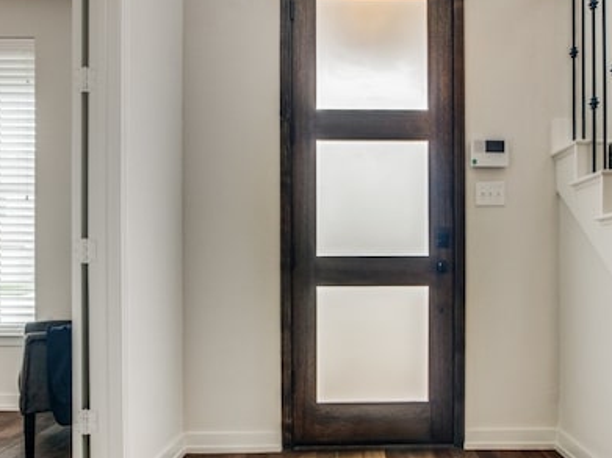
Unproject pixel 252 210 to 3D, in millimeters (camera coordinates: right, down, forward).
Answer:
(-274, -94, 3074)

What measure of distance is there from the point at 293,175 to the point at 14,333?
2.32m

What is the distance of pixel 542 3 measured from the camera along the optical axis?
3117mm

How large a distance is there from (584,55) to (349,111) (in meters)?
1.20

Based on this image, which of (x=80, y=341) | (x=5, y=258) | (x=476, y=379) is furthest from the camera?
(x=5, y=258)

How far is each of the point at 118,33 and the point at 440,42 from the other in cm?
164

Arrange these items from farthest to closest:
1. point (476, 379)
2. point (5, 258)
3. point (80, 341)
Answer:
1. point (5, 258)
2. point (476, 379)
3. point (80, 341)

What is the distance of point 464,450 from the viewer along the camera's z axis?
295 centimetres

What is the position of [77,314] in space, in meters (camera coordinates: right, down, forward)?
(-0.88, 0.33, 2.28)

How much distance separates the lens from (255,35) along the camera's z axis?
3.12 meters

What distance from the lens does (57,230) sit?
399cm

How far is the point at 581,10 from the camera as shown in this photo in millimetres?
3015

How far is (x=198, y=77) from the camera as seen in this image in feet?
10.2

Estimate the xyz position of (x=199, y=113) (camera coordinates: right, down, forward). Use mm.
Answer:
(-549, -595, 3104)

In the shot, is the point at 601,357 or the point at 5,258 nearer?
the point at 601,357

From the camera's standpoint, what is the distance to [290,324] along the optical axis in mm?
3032

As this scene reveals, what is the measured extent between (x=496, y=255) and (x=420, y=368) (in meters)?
0.71

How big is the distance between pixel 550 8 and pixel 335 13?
43.9 inches

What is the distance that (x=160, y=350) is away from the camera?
2708 mm

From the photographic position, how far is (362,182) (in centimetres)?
310

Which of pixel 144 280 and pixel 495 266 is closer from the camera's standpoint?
pixel 144 280

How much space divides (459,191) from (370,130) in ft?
1.83
